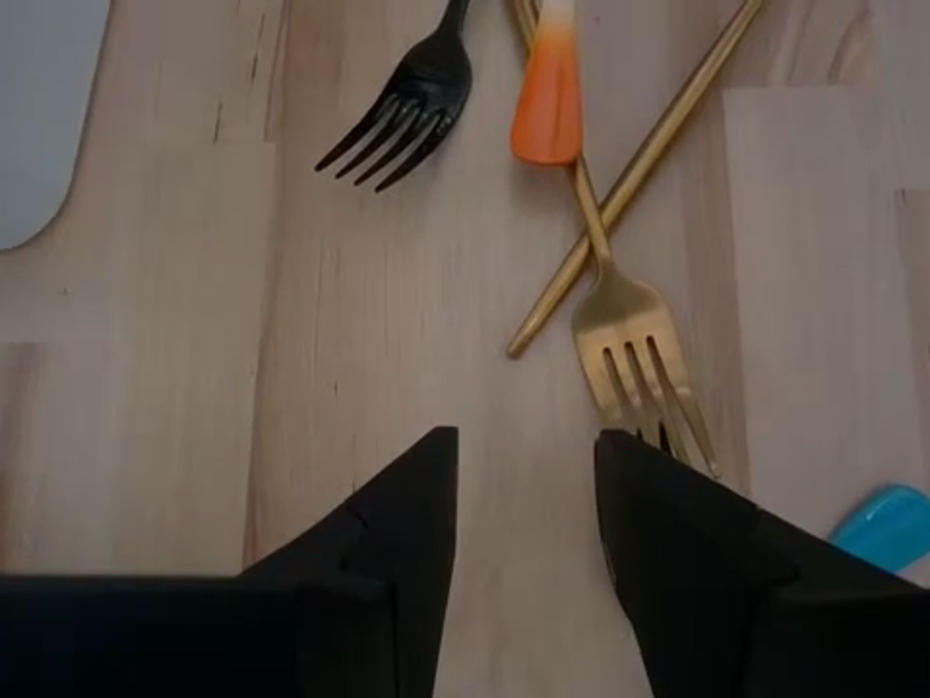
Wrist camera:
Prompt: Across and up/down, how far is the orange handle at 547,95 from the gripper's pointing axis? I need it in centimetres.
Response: right 0.8, up 6.4

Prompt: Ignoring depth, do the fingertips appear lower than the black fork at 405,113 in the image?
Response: yes

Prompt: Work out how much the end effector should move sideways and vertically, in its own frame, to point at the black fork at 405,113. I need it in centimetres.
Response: left 3.4, up 6.0

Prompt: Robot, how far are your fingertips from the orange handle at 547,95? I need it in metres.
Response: 0.113

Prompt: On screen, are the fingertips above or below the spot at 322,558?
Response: above

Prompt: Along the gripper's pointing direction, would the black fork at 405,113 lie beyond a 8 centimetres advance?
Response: yes

